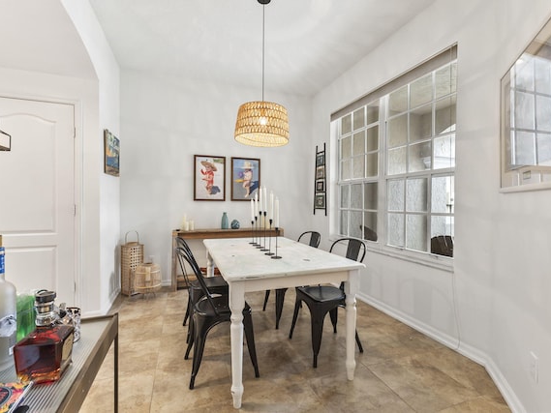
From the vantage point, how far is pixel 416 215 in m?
2.81

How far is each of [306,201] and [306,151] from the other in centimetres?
84

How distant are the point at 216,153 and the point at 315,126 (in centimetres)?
167

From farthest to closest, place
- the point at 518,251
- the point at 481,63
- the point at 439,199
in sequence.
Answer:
the point at 439,199, the point at 481,63, the point at 518,251

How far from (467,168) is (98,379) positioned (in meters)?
3.06

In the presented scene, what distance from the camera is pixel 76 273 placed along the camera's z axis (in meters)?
2.84

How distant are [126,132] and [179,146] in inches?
27.4

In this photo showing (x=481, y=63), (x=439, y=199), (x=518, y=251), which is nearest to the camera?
(x=518, y=251)

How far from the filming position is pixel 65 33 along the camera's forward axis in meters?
2.16

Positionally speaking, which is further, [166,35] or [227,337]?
[166,35]

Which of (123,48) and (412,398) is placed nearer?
(412,398)

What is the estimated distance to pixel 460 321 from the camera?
89.8 inches

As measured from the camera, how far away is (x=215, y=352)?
2223 millimetres

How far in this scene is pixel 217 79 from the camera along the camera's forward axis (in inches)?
163

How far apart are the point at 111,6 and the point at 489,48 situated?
3.14m

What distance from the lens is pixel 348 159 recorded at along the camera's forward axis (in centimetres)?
395

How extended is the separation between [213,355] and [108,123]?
2742 mm

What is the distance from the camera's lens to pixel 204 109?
4209 mm

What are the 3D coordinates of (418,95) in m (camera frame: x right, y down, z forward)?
(1.42, -1.10, 2.82)

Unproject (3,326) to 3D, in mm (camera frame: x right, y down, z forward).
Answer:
(-716, 316, 753)

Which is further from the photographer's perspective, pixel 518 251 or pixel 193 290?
pixel 193 290

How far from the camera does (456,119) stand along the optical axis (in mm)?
2346

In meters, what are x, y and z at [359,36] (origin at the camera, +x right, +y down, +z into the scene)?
(0.89, -1.80, 3.02)
